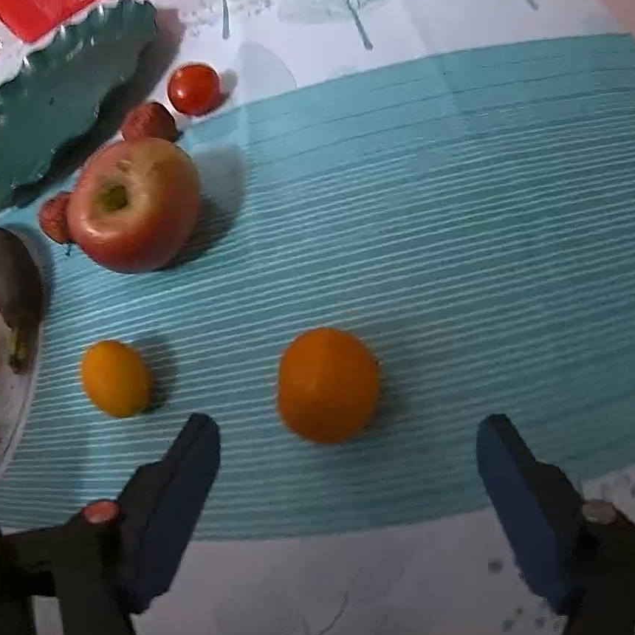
1. If the gripper drifted off the red apple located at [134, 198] and ended up over the small orange located at [328, 378], which way did it drift, left or right?
right
2. Suppose the image is rotated so its right edge becomes the top edge. Would the red apple be below or above the small orange located at [328, 378]?
below
3. Swinging the camera right or left would put the dark green scalloped plate located at [40, 111] farther from the centre of view. Which is it?
right
